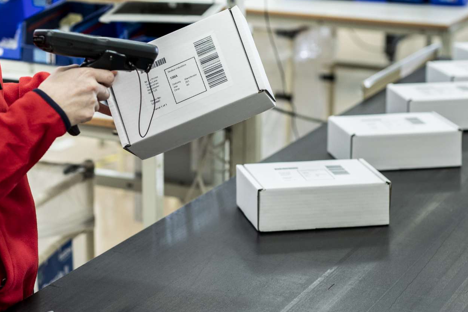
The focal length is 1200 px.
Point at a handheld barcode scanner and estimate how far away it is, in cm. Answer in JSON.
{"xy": [97, 52], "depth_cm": 192.4}
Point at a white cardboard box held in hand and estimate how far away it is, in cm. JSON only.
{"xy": [192, 86], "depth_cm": 202.9}
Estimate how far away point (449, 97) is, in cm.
258.7
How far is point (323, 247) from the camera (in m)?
2.12
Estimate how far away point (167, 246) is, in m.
2.12
